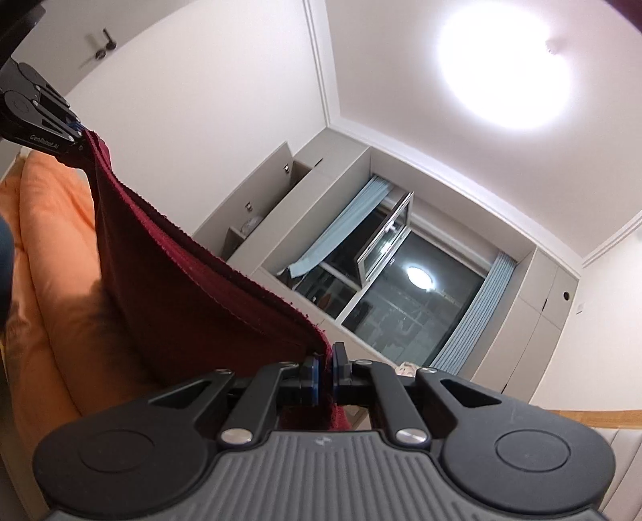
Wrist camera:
Work out how far pixel x=547, y=180 is from the camera's viewpoint. (in feet) Round it. Leave out the unit.

6

Quick one: depth of pixel x=325, y=248 (feet)? Round it. Leave out the unit.

9

How far away from the viewer does pixel x=296, y=168 sit (feet)? Round it. Leave out the unit.

9

Check the photo: how much farther is pixel x=454, y=228 than pixel x=157, y=106 (feet)? Round it. Leave out the unit.

5

What's the range from the camera to pixel x=309, y=91 (feet)? Round it. Leave out the unit.

8

How far would I have to move to get from pixel x=309, y=91 to pixel x=325, y=248 in a straight line (feet)? Round it. Leave out the unit.

5

Find the distance between pixel x=248, y=257 and the camera. (in feet) Round it. Leave out the unit.

8

What is the distance between pixel x=296, y=168 and pixel x=454, y=228, measured point to point (feet)? Round it. Leave out the unit.

6

